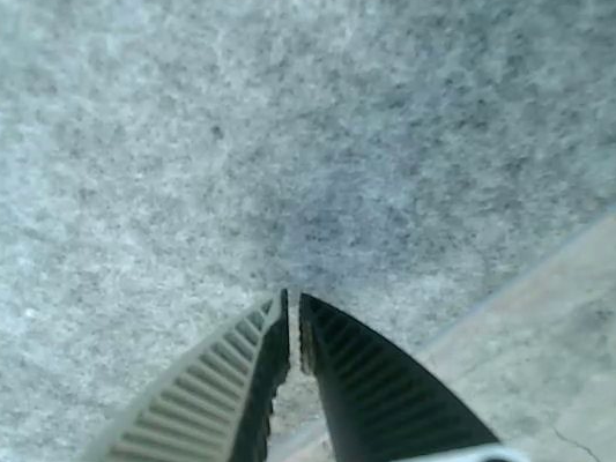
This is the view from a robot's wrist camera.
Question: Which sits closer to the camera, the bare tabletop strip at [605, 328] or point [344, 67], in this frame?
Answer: point [344, 67]

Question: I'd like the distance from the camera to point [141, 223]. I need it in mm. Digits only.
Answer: 110

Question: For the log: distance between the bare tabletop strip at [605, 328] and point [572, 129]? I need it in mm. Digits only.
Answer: 65

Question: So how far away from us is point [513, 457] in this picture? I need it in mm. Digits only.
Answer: 73

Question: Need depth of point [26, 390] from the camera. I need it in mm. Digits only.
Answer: 140

